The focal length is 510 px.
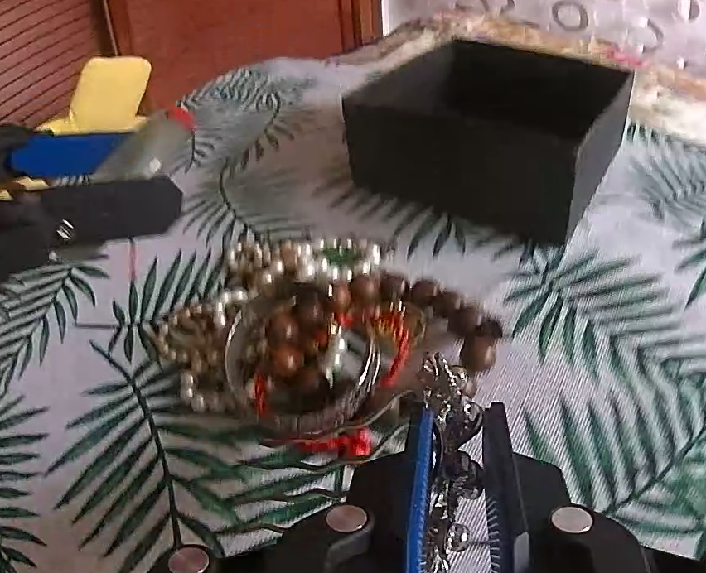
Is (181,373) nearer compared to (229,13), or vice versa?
(181,373)

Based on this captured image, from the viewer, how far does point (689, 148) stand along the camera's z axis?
28.9 centimetres

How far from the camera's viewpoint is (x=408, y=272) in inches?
9.27

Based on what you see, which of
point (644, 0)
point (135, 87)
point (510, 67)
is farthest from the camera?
point (644, 0)

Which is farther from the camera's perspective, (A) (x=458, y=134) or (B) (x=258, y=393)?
(A) (x=458, y=134)

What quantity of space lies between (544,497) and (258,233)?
22.3cm

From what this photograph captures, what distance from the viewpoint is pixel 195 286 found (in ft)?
0.829

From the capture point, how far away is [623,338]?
0.617 ft

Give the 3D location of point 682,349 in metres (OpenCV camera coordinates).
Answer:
(0.134, 0.027, 0.178)

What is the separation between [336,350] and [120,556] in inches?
4.65

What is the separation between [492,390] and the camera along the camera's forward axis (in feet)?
0.600

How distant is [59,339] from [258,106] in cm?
25.5

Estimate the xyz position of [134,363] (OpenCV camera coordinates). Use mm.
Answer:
(-103, 34, 220)

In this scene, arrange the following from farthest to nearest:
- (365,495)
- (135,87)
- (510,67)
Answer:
(135,87)
(510,67)
(365,495)

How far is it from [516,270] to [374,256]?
2.60 inches

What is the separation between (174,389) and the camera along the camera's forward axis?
0.678ft

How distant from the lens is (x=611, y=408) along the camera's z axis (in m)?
0.167

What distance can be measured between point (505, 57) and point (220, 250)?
21.5 cm

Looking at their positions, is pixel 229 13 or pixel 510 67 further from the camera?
pixel 229 13

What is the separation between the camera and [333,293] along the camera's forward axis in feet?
0.674

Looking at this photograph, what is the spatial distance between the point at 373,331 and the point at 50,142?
0.156 metres

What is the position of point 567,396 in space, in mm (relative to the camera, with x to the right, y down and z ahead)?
(78, 41, 174)

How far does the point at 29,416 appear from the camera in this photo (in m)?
0.205
